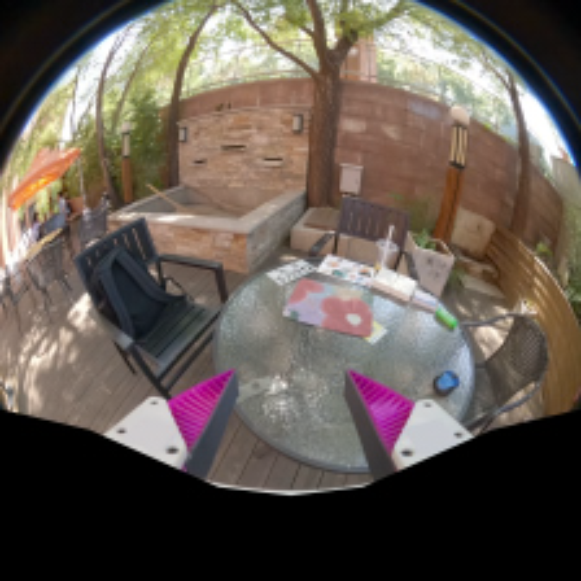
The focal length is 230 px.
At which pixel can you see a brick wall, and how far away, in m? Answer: (390, 151), 2.69 metres
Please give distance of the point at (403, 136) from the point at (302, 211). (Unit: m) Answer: 2.04
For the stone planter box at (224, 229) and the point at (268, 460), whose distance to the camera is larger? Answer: stone planter box at (224, 229)
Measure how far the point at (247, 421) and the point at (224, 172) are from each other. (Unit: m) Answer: 3.94
